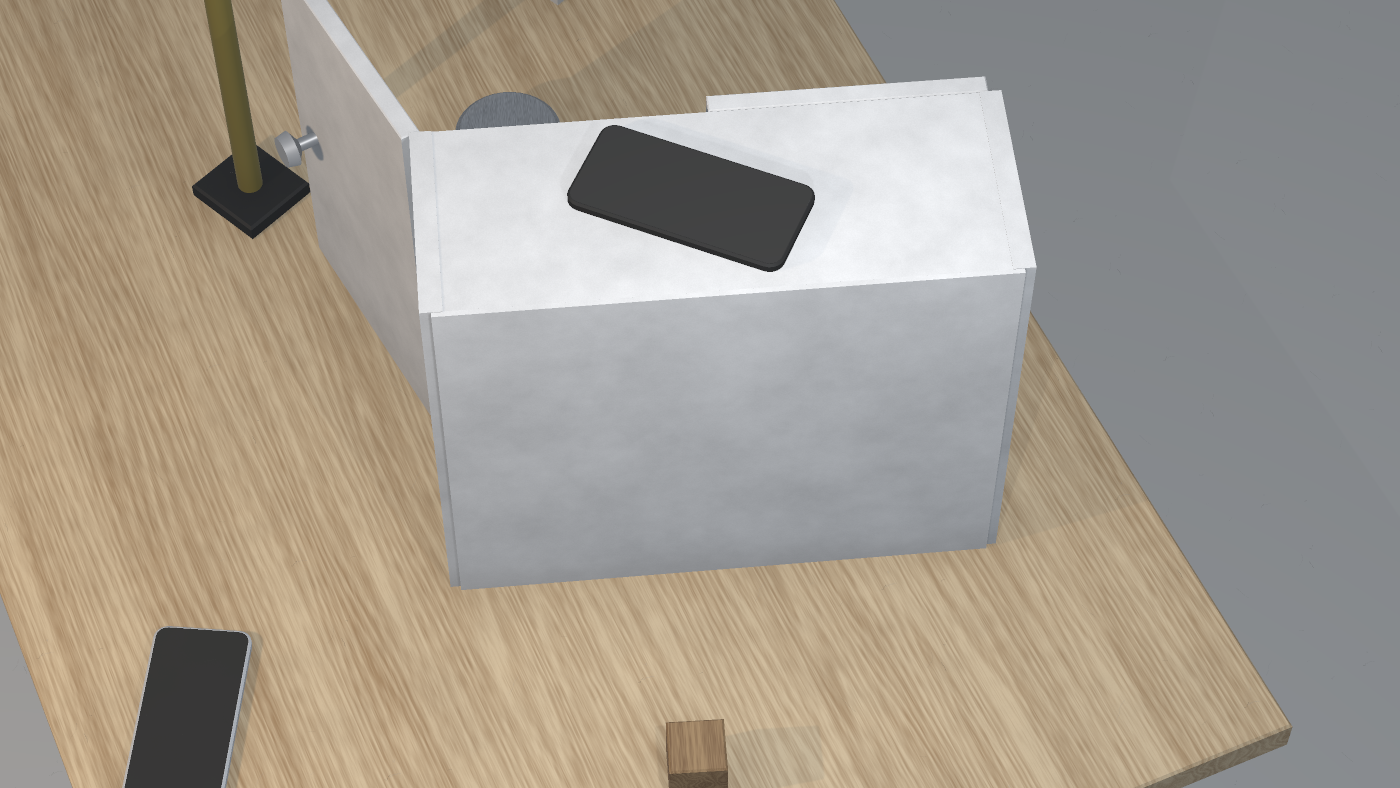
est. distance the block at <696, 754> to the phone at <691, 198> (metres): 0.4
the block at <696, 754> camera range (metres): 2.2
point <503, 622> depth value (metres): 2.3
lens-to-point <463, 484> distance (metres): 2.2
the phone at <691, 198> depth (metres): 2.1
